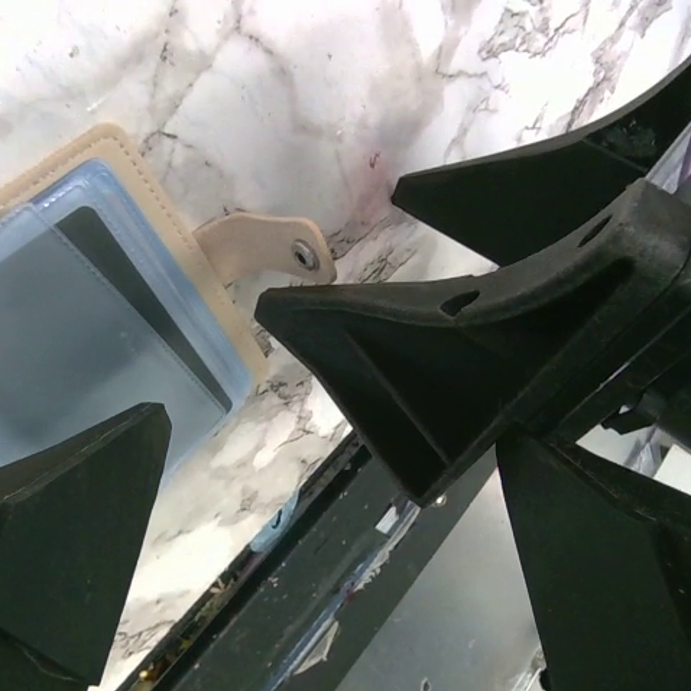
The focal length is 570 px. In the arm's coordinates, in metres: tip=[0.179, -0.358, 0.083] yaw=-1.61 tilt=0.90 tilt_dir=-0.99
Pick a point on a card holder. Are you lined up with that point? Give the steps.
Card holder: at (16, 347)
Going straight down, the gripper lands at: (204, 363)
Gap right in the picture ≈ -0.053 m
Gap up in the picture ≈ 0.022 m
Picture right, in the arm's axes = (cos(yaw), sin(yaw)) = (cos(-1.61), sin(-1.61)) = (-0.039, -0.999)
Picture up, in the arm's axes = (-sin(yaw), cos(yaw)) = (0.999, -0.039)
Move = gap right × picture right + gap up × picture up = -0.053 × (-0.039, -0.999) + 0.022 × (0.999, -0.039) = (0.024, 0.052) m
Target = tip + move = (0.179, -0.358) + (0.024, 0.052) = (0.203, -0.306) m
Distance to move = √(0.024² + 0.052²) = 0.057 m
Lined up (within 0.02 m)? 0.057 ≥ 0.02, so no
